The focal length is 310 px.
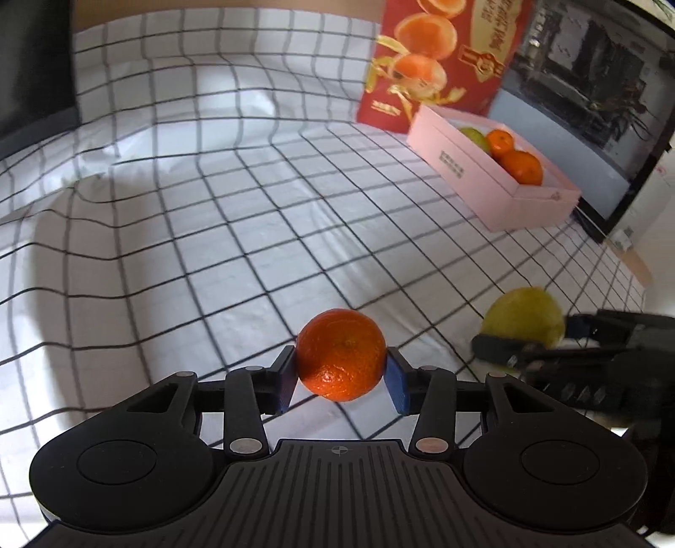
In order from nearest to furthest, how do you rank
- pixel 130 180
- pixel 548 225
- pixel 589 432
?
pixel 589 432
pixel 130 180
pixel 548 225

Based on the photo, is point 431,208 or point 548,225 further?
point 548,225

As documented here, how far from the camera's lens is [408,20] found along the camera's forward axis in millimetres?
310

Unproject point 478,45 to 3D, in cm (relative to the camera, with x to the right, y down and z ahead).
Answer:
(21.0, -34.8, 34.3)

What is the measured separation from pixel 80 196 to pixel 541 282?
1.507 feet

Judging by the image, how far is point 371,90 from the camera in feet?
1.307

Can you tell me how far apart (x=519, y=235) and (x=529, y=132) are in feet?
0.882

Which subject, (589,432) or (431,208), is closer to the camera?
(589,432)

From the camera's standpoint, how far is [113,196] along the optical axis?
235 millimetres

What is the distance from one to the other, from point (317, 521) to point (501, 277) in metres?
0.293

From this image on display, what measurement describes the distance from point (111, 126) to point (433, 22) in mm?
414

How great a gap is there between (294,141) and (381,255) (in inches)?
7.83

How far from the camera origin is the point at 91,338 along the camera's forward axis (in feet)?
0.480

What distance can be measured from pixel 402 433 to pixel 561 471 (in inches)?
5.38

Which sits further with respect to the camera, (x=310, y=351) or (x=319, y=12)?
(x=319, y=12)

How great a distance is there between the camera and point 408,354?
0.205 metres

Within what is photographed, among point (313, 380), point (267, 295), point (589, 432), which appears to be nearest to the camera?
point (589, 432)

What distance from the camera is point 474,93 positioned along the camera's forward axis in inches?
16.14

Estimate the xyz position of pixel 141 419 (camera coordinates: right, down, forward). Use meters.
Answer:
(-0.048, 0.035, 0.061)

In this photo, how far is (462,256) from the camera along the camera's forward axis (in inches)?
11.24

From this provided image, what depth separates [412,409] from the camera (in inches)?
3.95

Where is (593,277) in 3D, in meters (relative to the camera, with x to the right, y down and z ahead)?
(0.356, -0.001, 0.335)

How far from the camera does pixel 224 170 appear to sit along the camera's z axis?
294 millimetres
